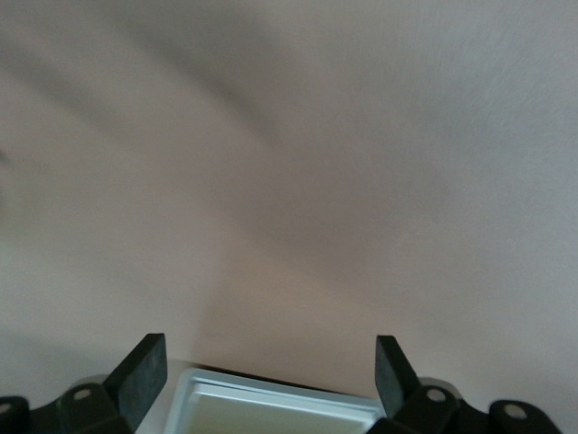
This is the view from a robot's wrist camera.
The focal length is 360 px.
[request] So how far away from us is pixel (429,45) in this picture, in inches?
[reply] About 7.6 inches.
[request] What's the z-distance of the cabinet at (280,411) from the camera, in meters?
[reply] I'd say 0.489 meters.
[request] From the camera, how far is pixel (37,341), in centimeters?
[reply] I'd say 43.4 centimeters.
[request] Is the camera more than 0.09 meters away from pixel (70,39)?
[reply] Yes
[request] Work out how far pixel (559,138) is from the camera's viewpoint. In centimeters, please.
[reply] Maybe 22.5 centimeters.
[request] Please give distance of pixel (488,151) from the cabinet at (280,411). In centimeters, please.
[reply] I get 42.9 centimeters.
